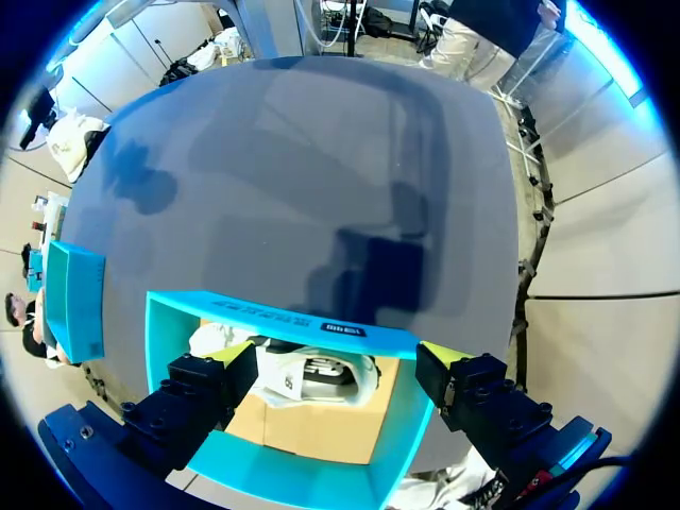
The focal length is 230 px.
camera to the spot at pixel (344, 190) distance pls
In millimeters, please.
373
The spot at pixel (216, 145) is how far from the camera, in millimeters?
392
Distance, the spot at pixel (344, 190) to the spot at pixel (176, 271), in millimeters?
359
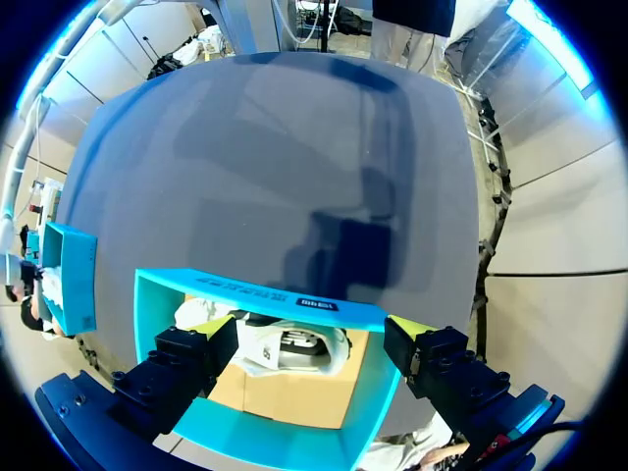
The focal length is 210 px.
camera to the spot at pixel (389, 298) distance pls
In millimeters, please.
345
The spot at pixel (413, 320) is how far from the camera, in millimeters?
339
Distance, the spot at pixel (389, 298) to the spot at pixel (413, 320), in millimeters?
71
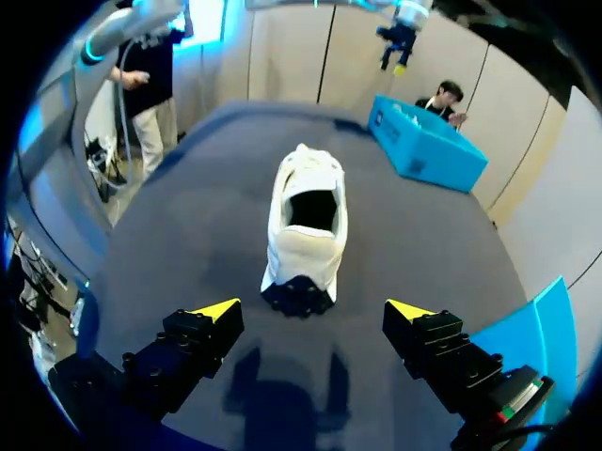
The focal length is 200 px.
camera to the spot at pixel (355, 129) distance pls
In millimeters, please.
642
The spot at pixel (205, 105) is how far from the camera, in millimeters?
1546
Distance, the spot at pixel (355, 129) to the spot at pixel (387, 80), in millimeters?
1313
